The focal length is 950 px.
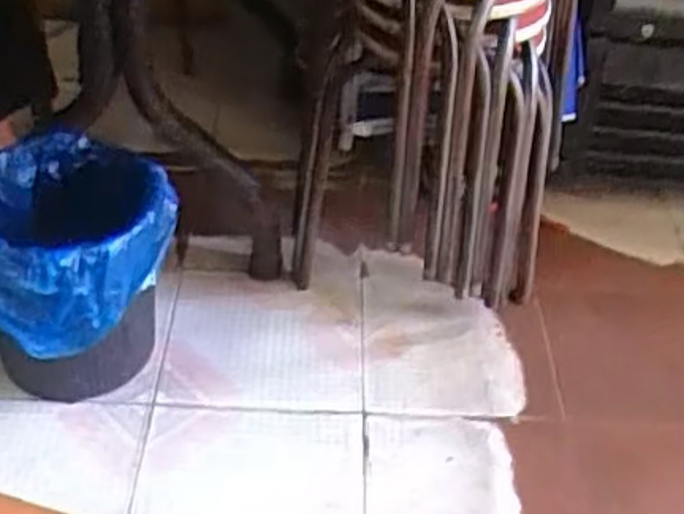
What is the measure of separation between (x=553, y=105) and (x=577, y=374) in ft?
1.41

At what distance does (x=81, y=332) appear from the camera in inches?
47.50

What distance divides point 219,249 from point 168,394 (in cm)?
35.5

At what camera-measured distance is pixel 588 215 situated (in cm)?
170.7

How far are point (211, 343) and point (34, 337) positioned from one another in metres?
0.30

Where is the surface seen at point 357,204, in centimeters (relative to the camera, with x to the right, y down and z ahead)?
(2.8, -9.6, 173.7)

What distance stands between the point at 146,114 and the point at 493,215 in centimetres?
54.1

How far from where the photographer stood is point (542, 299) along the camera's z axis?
156.5 centimetres

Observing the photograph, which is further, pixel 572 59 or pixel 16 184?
pixel 572 59

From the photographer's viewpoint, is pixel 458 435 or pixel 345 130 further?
pixel 345 130

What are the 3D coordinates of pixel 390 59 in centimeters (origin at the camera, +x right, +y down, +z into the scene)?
(6.7, -27.3, 129.7)

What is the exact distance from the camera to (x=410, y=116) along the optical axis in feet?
4.25

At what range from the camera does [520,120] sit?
1324 mm

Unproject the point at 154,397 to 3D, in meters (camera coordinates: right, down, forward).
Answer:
(-0.263, 0.198, 1.354)

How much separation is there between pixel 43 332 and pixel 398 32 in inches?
23.68

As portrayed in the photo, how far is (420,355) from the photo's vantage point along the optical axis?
4.759 feet

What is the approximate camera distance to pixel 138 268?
4.048 feet

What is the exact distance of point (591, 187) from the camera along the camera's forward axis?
1713mm

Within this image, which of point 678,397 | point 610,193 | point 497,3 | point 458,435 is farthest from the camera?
point 610,193

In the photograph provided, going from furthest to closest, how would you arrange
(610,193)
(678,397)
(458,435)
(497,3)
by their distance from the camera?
(610,193)
(678,397)
(458,435)
(497,3)

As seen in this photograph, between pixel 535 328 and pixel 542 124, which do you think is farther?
pixel 535 328

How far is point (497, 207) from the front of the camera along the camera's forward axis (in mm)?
1417

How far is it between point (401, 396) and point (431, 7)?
1.890 feet
